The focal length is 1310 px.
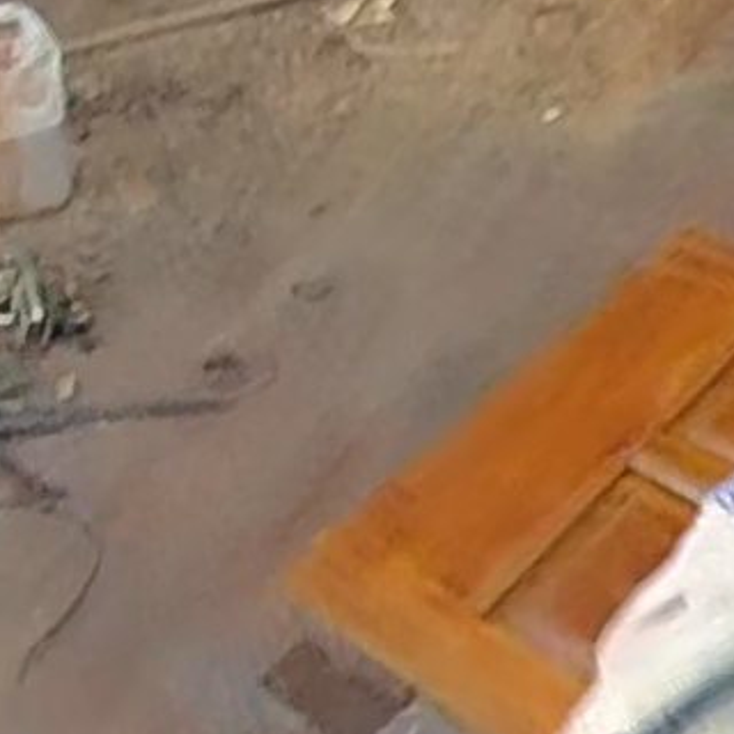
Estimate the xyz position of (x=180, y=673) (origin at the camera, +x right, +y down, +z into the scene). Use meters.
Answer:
(-0.191, 0.313, 1.319)

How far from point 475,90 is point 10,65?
835mm

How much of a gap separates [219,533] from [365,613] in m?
0.296

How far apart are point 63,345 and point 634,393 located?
28.96 inches

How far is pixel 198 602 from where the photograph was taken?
1.403 meters

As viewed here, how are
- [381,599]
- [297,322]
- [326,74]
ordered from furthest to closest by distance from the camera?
[326,74] → [297,322] → [381,599]

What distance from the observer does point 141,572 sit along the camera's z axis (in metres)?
1.437

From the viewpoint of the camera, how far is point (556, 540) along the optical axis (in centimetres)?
131.5

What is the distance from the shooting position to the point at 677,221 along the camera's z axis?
2.060 meters

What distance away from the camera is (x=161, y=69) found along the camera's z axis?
2.405m

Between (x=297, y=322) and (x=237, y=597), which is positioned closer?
(x=237, y=597)

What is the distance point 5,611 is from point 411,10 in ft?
5.020

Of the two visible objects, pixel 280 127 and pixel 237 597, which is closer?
pixel 237 597

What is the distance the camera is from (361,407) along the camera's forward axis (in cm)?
170.9

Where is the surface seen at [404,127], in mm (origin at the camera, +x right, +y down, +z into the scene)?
(60, -399, 2217)

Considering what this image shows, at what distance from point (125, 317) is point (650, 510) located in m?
0.780

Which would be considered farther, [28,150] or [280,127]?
[280,127]

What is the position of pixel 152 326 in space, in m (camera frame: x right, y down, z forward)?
(-0.292, -0.055, 1.767)

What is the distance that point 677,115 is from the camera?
7.412 feet

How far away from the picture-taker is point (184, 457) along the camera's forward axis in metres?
1.605

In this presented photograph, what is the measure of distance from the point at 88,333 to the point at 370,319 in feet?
1.294

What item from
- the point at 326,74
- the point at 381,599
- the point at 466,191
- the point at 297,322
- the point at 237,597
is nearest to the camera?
the point at 381,599

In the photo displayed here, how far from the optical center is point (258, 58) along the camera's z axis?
237.6cm
